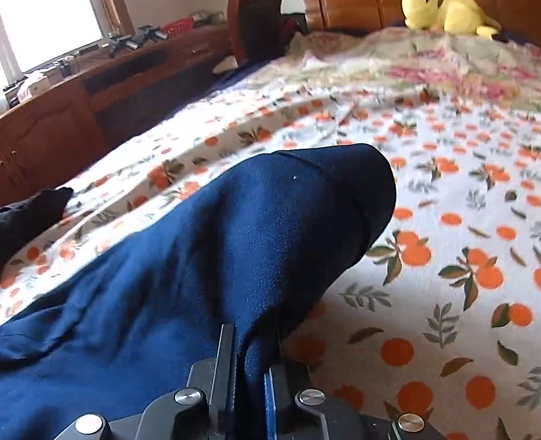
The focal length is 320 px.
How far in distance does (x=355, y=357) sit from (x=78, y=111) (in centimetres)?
124.1

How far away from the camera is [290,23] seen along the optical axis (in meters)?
1.423

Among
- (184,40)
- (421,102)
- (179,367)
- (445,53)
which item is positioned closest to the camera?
(179,367)

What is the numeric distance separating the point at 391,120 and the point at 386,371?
0.428 metres

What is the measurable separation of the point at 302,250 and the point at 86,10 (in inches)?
77.96

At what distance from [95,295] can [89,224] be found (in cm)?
21.0

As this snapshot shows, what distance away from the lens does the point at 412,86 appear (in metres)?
0.661

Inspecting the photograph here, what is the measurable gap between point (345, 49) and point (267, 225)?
1317 millimetres

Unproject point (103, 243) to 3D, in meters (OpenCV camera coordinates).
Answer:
(-0.185, 0.023, 0.323)

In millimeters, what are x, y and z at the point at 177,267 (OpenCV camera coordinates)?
(-46, 23, 153)

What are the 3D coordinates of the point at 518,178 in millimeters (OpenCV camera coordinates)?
(282, -55, 283)

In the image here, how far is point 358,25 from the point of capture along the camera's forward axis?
1.304 meters

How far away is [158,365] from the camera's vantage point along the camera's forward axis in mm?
142

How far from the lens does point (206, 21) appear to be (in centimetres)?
170.1

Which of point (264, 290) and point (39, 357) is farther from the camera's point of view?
point (39, 357)

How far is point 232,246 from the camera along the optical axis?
138 millimetres

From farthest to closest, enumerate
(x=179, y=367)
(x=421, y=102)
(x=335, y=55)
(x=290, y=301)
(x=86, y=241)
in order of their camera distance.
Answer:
(x=335, y=55), (x=421, y=102), (x=86, y=241), (x=179, y=367), (x=290, y=301)

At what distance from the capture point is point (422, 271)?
0.669 feet

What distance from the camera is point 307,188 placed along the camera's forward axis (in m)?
0.132

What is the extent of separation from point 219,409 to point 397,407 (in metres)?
0.107

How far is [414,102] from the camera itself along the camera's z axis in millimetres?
545

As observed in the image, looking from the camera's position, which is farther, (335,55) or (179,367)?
(335,55)

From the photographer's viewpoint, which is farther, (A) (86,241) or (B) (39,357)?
(A) (86,241)
